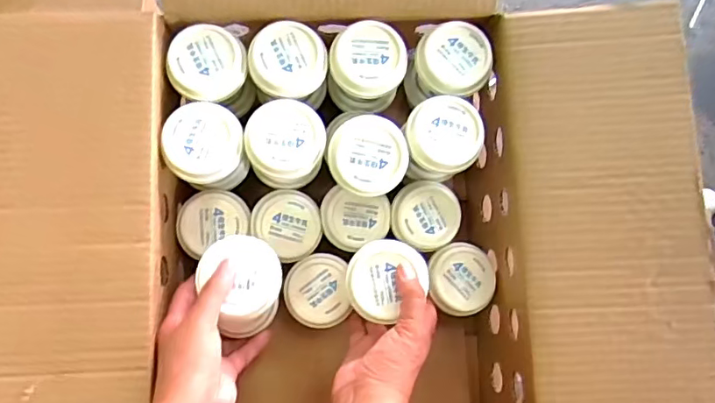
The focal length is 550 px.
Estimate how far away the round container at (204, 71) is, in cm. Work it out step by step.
Edges: (178, 32), (241, 117)
Real size ≈ 10.0 cm
Size in the image = √((241 - 178)² + (117 - 32)²) = 106 px
Depth = focal length × real size / size in the image = 550 × 10.0 / 106 = 51.9 cm
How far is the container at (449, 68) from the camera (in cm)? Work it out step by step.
Edges: (405, 76), (492, 76)
Real size ≈ 8.5 cm
Size in the image = 492 - 405 = 87 px
Depth = focal length × real size / size in the image = 550 × 8.5 / 87 = 53.7 cm
